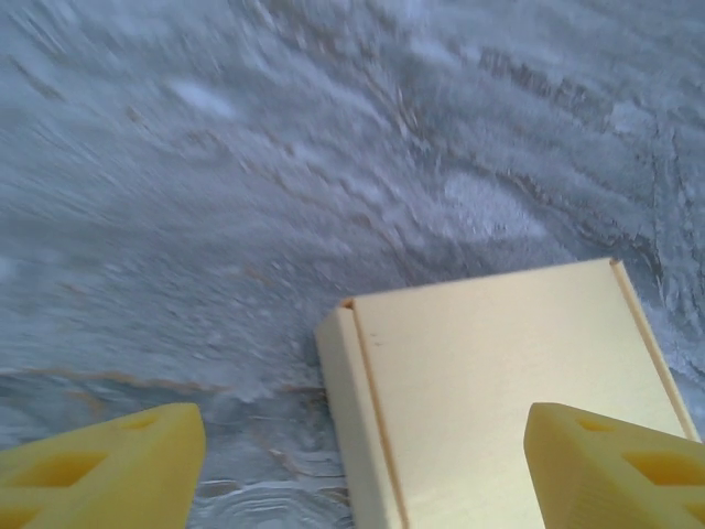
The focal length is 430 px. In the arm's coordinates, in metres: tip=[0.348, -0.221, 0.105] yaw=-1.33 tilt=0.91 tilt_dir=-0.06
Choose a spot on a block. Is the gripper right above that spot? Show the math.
Block: pixel (436, 369)
Spot straight below the gripper: (281, 437)
Gap right in the image ≈ 0.047 m
Gap up in the image ≈ 0.023 m
Image right, in the arm's axes = (cos(yaw), sin(yaw)) = (cos(-1.33), sin(-1.33)) = (0.238, -0.971)
Image up, in the arm's axes = (-sin(yaw), cos(yaw)) = (0.971, 0.238)
Move = gap right × image right + gap up × image up = 0.047 × (0.238, -0.971) + 0.023 × (0.971, 0.238) = (0.034, -0.040) m
Goal = tip + move = (0.348, -0.221) + (0.034, -0.040) = (0.382, -0.261) m
Length of the move = √(0.034² + (-0.040)²) = 0.052 m
Lined up (within 0.02 m)? 0.052 ≥ 0.02, so no
